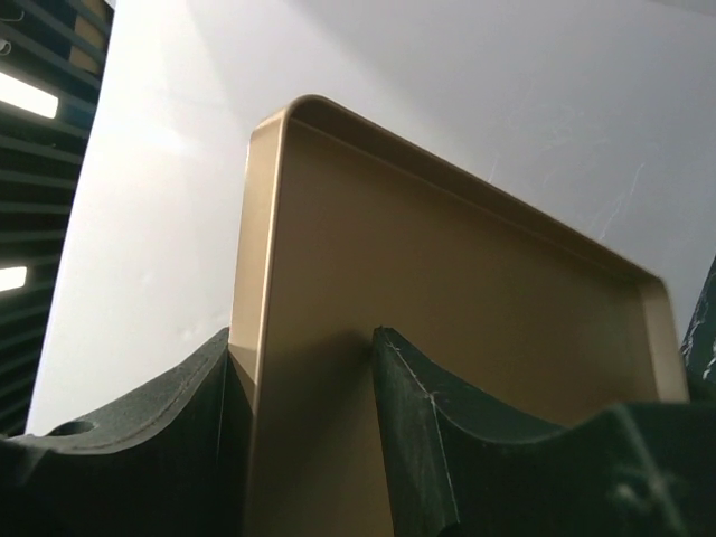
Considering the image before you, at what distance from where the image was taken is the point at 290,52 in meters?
0.723

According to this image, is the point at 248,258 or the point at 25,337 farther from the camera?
the point at 25,337

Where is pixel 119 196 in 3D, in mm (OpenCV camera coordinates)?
(-378, -114, 736)

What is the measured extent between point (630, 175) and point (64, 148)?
2.751m

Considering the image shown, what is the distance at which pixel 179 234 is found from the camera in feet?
2.442

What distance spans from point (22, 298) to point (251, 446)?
3115mm

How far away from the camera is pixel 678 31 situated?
2.407 feet

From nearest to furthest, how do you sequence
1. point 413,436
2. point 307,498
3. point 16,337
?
1. point 413,436
2. point 307,498
3. point 16,337

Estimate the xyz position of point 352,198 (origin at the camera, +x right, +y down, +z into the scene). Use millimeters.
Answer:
(-2, -23, 160)

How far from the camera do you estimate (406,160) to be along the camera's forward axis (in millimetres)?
179

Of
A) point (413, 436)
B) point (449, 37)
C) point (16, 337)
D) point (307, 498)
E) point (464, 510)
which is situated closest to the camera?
point (464, 510)

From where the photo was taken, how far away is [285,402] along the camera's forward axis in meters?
0.127

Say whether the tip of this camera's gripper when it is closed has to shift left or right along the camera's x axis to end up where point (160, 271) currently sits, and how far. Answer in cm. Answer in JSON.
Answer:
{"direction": "left", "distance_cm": 30.0}

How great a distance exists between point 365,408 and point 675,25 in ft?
2.730

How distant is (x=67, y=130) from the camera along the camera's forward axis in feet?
8.213

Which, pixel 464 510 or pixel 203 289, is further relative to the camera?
pixel 203 289

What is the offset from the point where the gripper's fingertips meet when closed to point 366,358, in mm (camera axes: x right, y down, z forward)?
(18, 8, 4)

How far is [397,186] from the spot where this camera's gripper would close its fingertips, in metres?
0.066

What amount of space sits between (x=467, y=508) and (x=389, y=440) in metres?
0.055

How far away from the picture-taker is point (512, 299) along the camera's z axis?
224mm

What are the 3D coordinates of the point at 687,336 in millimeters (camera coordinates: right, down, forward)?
(468, 97, 730)

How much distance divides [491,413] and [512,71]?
75.0cm

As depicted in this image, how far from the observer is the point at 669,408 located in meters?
0.037

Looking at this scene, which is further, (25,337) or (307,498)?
(25,337)

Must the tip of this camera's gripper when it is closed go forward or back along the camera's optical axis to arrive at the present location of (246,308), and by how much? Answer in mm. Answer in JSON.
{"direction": "back", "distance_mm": 19}

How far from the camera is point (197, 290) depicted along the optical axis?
2.473 feet

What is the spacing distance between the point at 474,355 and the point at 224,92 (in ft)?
2.168
